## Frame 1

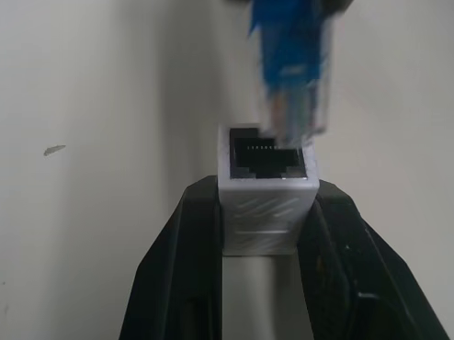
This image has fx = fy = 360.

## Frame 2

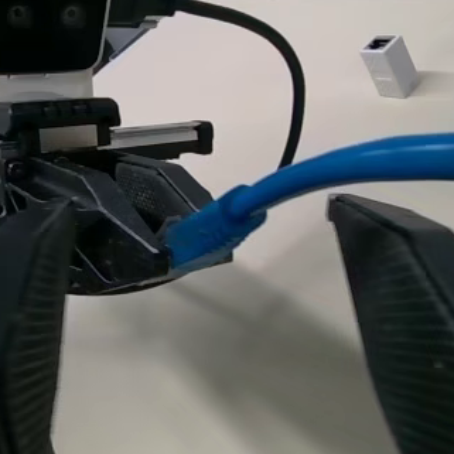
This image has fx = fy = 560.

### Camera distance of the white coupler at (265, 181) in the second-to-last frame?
Roughly 73 mm.

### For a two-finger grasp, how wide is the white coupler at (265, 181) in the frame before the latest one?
20 mm or so.

